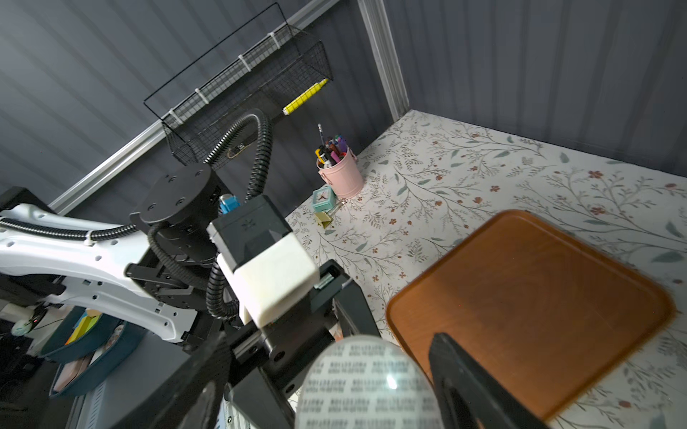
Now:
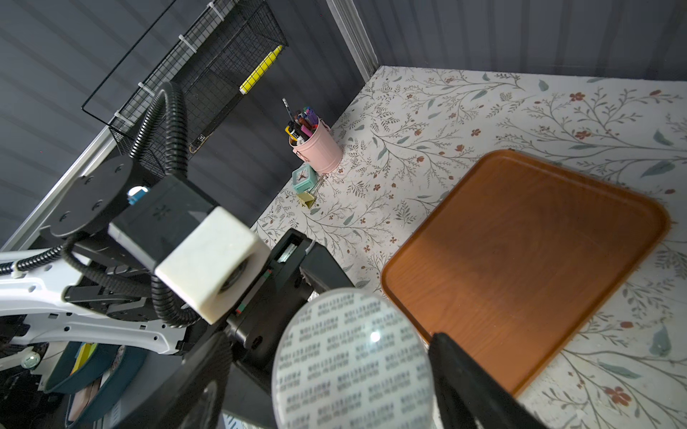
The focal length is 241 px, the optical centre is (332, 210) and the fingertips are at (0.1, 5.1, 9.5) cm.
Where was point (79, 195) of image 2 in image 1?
[164, 189]
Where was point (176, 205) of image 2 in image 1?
[261, 221]
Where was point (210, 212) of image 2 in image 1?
[285, 236]
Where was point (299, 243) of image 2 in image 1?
[337, 276]
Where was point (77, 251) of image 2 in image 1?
[157, 237]
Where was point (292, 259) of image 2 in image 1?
[327, 289]
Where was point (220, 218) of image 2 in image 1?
[292, 243]
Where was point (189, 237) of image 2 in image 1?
[266, 251]
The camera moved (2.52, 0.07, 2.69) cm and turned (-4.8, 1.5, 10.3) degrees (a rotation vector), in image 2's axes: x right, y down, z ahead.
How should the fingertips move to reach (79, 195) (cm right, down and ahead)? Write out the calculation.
In image 1: (164, 189)
Lens distortion: small
Corrected for the turn = (164, 189) rotated by (4.8, -1.5, -10.3) degrees = (151, 200)
Shift in x = 151 - 79 = 72 px
Pixels from centre = 151 - 332 = -181 px
Depth = (focal length · move right - pixels from centre · move ahead) / shift = (241 · 2.52 - (-181) · 2.69) / 72 = (607.32 - (-486.89)) / 72 = 1094.21 / 72 = 15.2 cm
Right of the camera = (x - centre x) · depth / focal length = (79 - 332) · 15.2 / 241 = -16.0 cm
Down from the camera = (y - centre y) · depth / focal length = (195 - 210) · 15.2 / 241 = -0.9 cm
Offset = (right, down, depth) - fingertips = (-16.0, -0.9, 15.2) - (0.1, 5.1, 9.5) = (-16.1, -6.0, 5.7) cm
Would closing now pinch that exact spot? no
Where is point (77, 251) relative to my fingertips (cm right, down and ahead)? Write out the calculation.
In image 1: (157, 237)
Lens distortion: small
Corrected for the turn = (157, 237) rotated by (4.8, -1.5, -10.3) degrees = (155, 249)
Shift in x = 155 - 77 = 78 px
Pixels from centre = 155 - 332 = -177 px
Depth = (focal length · move right - pixels from centre · move ahead) / shift = (241 · 2.52 - (-177) · 2.69) / 78 = (607.32 - (-476.13)) / 78 = 1083.45 / 78 = 13.9 cm
Right of the camera ≈ -14.8 cm
Down from the camera ≈ 2.2 cm
Offset = (right, down, depth) - fingertips = (-14.8, 2.2, 13.9) - (0.1, 5.1, 9.5) = (-14.9, -2.9, 4.4) cm
Would closing now pinch that exact spot? no
